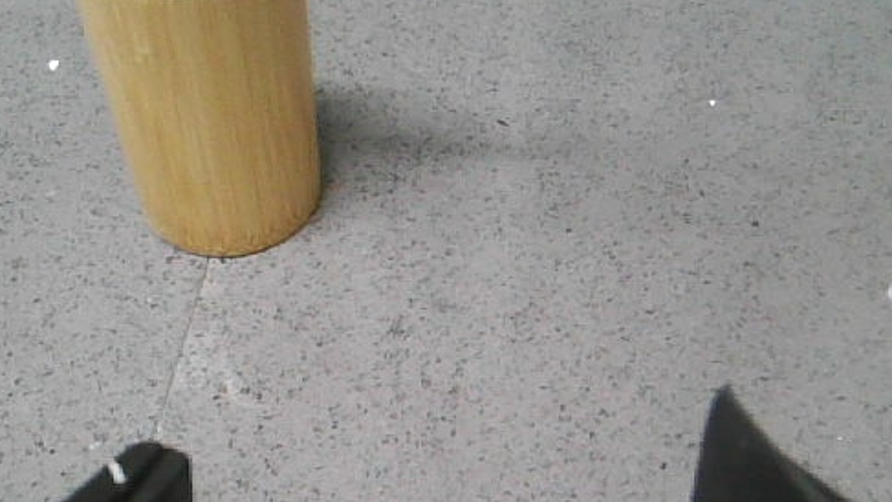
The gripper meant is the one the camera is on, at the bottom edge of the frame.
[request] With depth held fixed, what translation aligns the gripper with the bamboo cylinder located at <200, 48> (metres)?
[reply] left by 0.079 meters and up by 0.028 meters
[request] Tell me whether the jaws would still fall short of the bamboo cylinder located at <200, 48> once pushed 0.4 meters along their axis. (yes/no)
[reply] no
